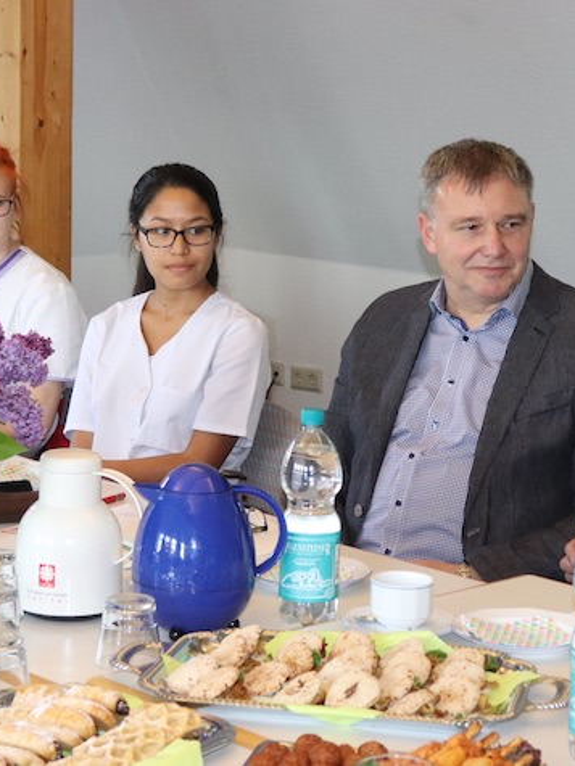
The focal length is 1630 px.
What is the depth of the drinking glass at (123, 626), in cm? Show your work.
Endpoints: (114, 594), (114, 669)
Real span ≈ 8.8 cm
Span in pixels = 669 − 594 = 75 px
Distance from the camera = focal length × real span ÷ span in pixels = 1630 × 8.8 ÷ 75 = 191.3 cm
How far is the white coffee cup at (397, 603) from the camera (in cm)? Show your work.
Endpoints: (369, 601), (431, 601)
Real span ≈ 7.8 cm
Span in pixels = 431 − 369 = 62 px
Distance from the camera = focal length × real span ÷ span in pixels = 1630 × 7.8 ÷ 62 = 205.1 cm
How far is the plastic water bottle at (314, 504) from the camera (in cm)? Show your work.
Endpoints: (312, 408), (308, 625)
Real span ≈ 28.0 cm
Span in pixels = √((312 − 308)² + (625 − 408)²) = 217 px
Distance from the camera = focal length × real span ÷ span in pixels = 1630 × 28.0 ÷ 217 = 210.3 cm
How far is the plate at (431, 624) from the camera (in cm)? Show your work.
Endpoints: (341, 618), (451, 624)
Real span ≈ 13.9 cm
Span in pixels = √((451 − 341)² + (624 − 618)²) = 110 px
Distance from the camera = focal length × real span ÷ span in pixels = 1630 × 13.9 ÷ 110 = 206.0 cm
